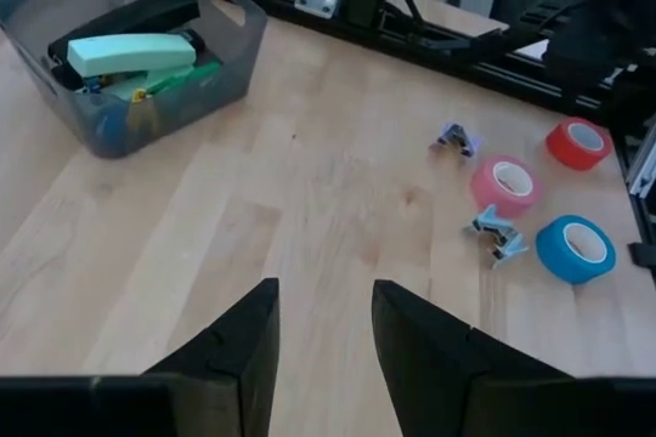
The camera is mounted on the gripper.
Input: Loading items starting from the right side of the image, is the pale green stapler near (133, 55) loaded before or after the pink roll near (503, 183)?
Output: After
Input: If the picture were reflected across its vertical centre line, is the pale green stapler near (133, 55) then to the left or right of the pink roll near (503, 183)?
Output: Right
